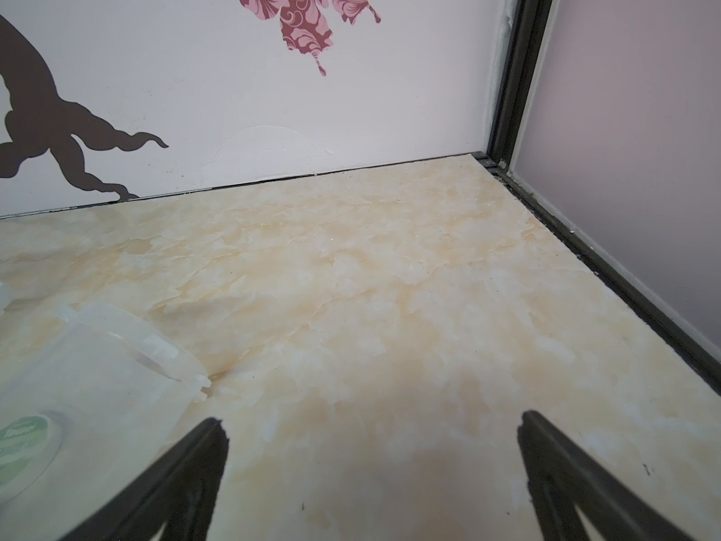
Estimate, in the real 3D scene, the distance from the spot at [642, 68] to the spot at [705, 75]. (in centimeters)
5.4 centimeters
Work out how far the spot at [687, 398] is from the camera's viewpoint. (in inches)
7.5 inches
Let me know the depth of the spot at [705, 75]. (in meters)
0.227 meters
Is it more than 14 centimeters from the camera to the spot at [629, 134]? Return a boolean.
True
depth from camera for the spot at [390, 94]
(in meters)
0.435 meters
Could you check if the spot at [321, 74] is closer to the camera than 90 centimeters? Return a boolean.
True
